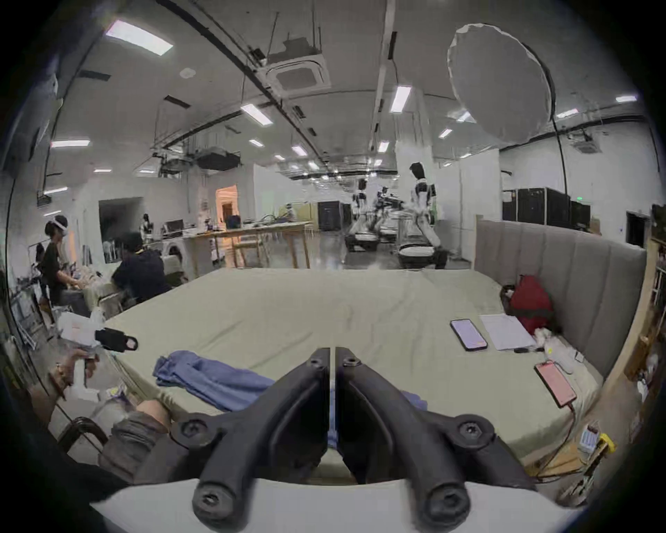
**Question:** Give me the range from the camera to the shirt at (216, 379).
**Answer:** Approx. 1.2 ft

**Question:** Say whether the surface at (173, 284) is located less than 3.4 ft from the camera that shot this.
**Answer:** No

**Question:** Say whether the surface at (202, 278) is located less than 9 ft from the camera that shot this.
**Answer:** Yes

